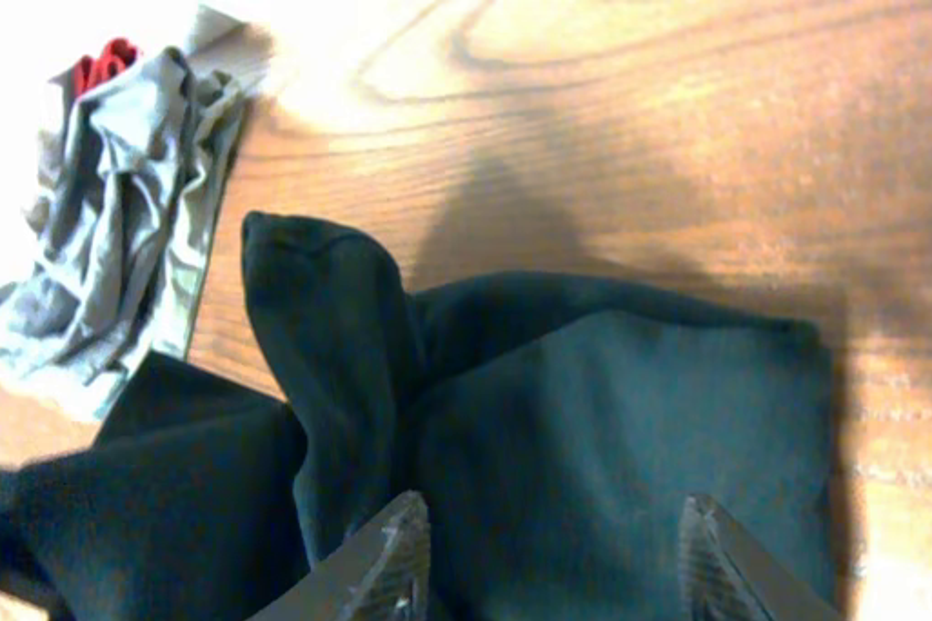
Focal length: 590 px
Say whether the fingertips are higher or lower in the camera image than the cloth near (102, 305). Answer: Lower
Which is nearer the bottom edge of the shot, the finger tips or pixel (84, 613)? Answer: Pixel (84, 613)
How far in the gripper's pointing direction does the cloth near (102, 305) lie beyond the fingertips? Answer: 29.9 centimetres
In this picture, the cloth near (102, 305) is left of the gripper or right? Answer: Left
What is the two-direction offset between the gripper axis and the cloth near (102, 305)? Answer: 31.6 centimetres to the left; 8.5 centimetres down
